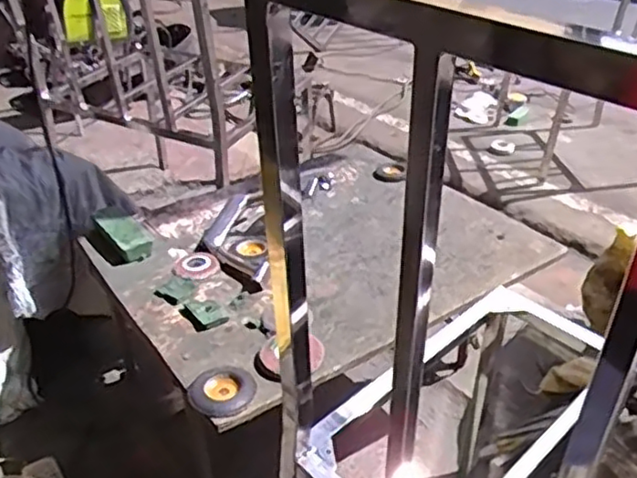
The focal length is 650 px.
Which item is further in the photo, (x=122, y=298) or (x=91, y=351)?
(x=91, y=351)

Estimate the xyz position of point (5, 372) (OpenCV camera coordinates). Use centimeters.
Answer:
(-67.1, 28.7, 139.2)

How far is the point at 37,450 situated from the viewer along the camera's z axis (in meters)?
1.280

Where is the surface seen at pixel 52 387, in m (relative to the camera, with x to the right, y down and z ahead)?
(-0.615, 0.343, 1.497)

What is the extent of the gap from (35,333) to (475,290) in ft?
3.226

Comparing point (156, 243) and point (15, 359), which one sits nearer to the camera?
point (156, 243)

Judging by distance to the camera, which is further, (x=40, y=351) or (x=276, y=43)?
(x=40, y=351)

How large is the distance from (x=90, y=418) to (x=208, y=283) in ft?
1.328

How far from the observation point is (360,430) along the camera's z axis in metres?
1.322

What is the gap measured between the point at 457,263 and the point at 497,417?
0.427m

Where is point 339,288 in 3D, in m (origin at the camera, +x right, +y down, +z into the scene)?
(0.038, 0.089, 1.156)

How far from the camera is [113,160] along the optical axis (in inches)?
98.31

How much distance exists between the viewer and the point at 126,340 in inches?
60.87

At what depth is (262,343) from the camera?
1.007 meters

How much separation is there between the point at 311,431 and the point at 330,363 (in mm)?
191

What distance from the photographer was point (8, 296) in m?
1.311

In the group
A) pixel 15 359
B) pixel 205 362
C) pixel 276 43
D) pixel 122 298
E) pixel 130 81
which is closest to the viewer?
pixel 276 43

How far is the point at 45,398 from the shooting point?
1413mm

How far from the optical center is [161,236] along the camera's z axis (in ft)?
4.358

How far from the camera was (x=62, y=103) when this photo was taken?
1.919m

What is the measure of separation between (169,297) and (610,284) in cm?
99.2

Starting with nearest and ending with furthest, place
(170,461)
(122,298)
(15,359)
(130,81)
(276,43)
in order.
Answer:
(276,43) → (122,298) → (170,461) → (15,359) → (130,81)

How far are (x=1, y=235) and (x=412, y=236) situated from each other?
1.040 meters
